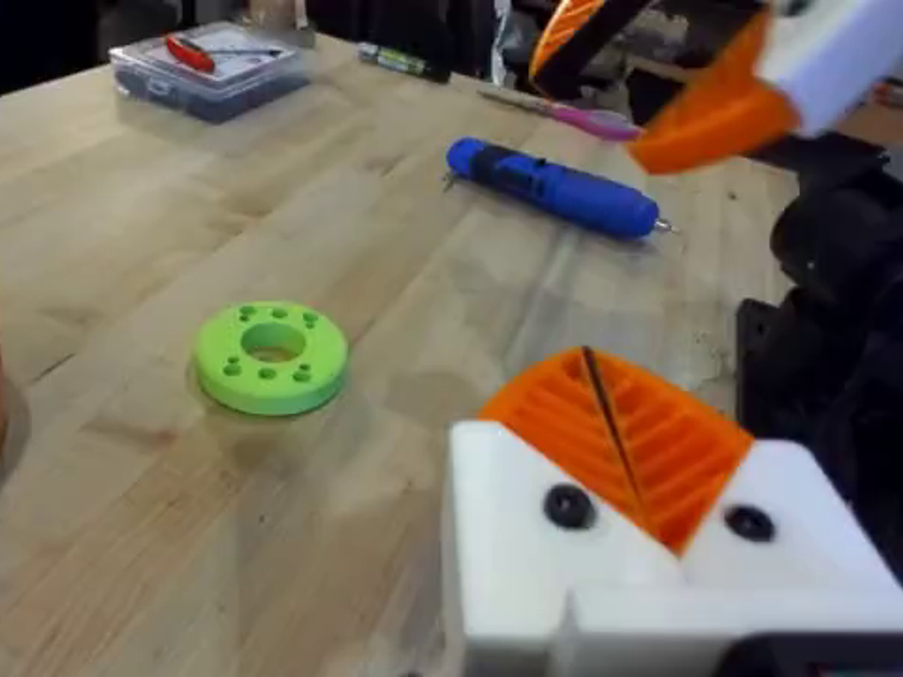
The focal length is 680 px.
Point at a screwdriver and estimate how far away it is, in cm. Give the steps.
Position in the image: (552, 185)
Opposite edges: (549, 213), (565, 167)
Size in pixels = √((565 − 549)² + (213 − 167)²) = 49 px
True size ≈ 4.3 cm
Depth = focal length × true size / size in pixels = 680 × 4.3 / 49 = 59.7 cm
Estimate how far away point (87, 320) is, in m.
0.420
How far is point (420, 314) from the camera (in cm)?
48.5
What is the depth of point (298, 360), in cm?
39.3
